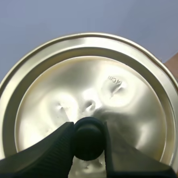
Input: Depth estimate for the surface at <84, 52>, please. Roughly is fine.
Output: about 149 mm
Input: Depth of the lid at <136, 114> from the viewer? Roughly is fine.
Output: about 142 mm
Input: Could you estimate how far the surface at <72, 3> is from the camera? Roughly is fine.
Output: about 251 mm
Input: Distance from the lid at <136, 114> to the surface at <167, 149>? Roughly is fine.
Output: about 41 mm
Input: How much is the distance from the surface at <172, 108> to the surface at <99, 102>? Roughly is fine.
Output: about 65 mm
